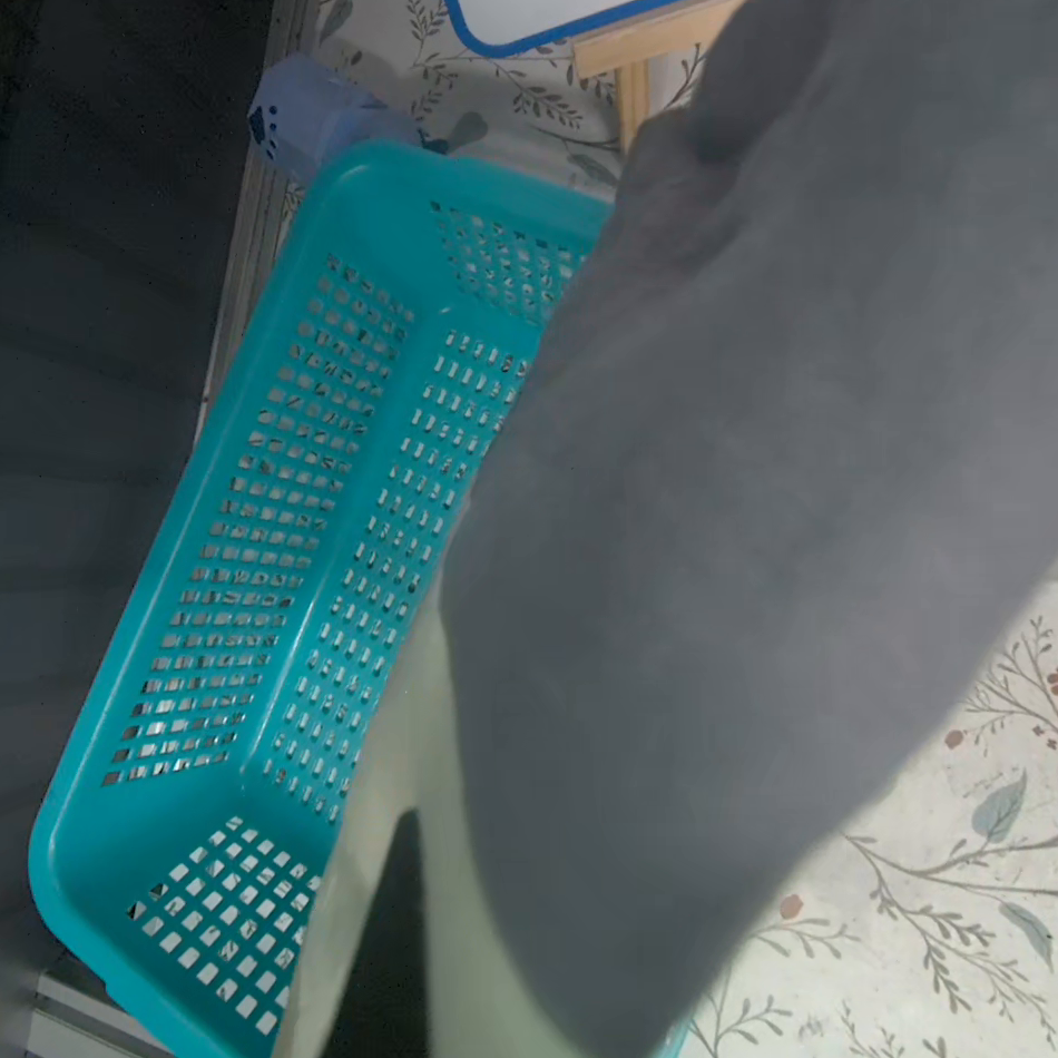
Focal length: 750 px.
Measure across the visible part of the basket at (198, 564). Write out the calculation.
Real size ≈ 35.4 cm
Edges: (125, 1009), (463, 160)
Size in the image = sqrt((463 - 125)^2 + (1009 - 160)^2) = 914 px
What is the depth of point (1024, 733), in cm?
31.8
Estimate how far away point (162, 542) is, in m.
0.332
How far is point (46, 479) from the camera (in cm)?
39.7
